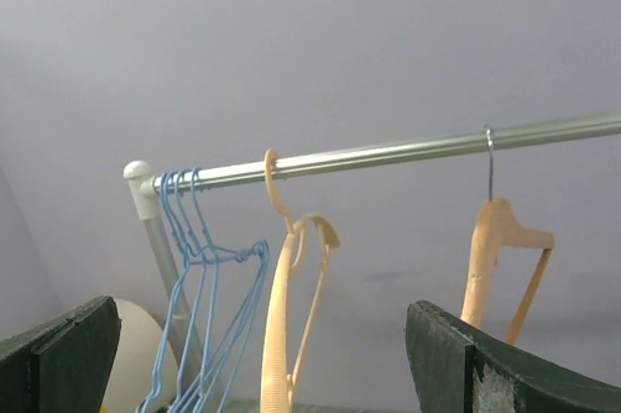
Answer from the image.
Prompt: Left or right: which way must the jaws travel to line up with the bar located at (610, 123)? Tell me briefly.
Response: right

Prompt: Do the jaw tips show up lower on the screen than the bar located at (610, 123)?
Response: Yes.

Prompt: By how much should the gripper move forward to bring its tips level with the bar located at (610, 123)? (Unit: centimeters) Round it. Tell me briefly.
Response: I'd say 22 cm.

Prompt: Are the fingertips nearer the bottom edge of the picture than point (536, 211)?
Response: Yes.

